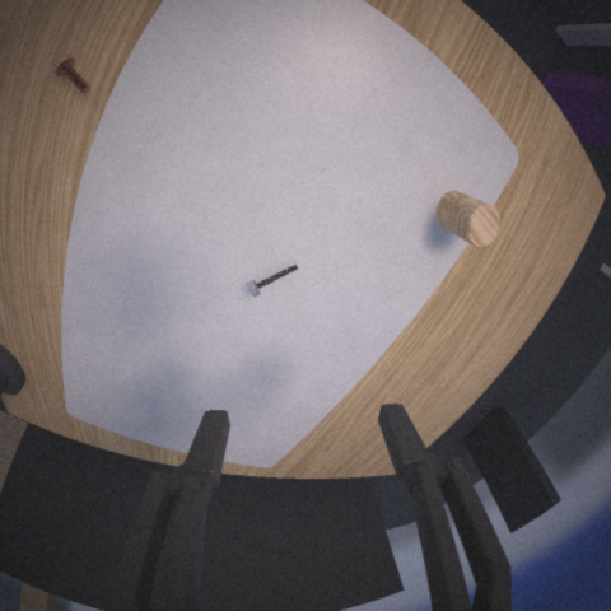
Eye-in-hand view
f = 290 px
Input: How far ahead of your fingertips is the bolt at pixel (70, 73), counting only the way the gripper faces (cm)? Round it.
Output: approximately 7 cm
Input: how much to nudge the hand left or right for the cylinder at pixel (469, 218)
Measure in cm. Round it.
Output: right: 14 cm
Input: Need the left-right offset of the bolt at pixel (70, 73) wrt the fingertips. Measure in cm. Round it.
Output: left: 17 cm
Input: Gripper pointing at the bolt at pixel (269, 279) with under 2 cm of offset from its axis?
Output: no
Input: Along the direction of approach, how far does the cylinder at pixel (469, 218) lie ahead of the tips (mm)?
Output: approximately 97 mm
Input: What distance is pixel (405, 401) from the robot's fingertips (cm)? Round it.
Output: approximately 32 cm
